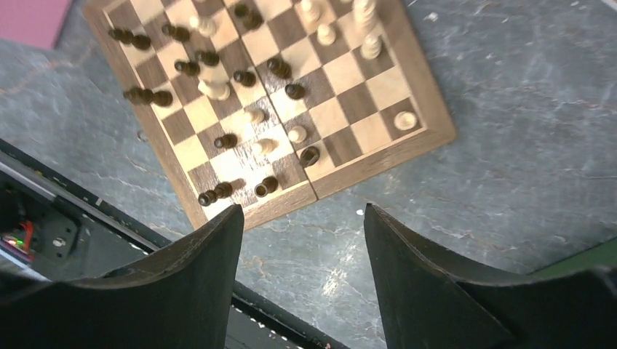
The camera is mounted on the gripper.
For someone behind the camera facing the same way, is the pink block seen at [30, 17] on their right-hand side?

no

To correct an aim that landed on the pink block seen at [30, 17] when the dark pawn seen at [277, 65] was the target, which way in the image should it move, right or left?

right

